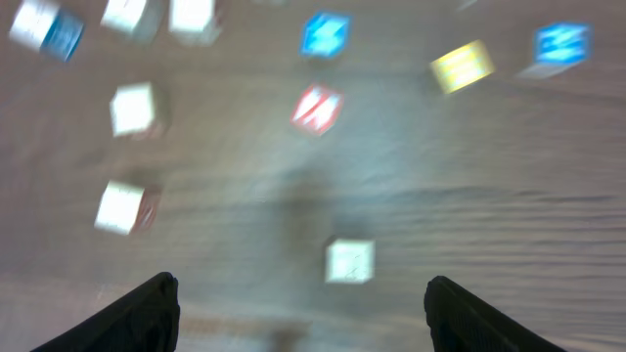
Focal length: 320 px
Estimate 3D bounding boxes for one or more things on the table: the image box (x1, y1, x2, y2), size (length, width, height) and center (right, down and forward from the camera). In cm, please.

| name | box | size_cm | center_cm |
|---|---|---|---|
| blue cube | [535, 22, 591, 66] | [7.0, 3.5, 3.2] | [21.3, -10.8, 26.2] |
| yellow cube | [431, 40, 494, 93] | [6.1, 3.0, 3.3] | [12.9, -9.2, 26.3] |
| white cube | [110, 82, 167, 137] | [4.1, 3.5, 3.2] | [-14.6, -5.3, 26.9] |

